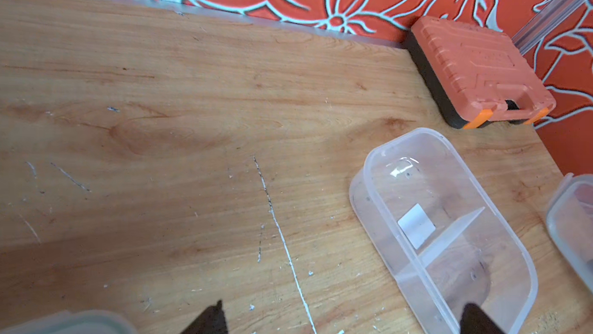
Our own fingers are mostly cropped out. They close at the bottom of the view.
<question>tcp to the divided lunch box @ column 412, row 184 along the approach axis, how far
(Unit: centimeters) Leave out the unit.</question>
<answer>25</answer>
<question>how much to nudge the hand left or right for the divided lunch box @ column 412, row 184
(Unit: centimeters)</question>
<answer>9 right</answer>
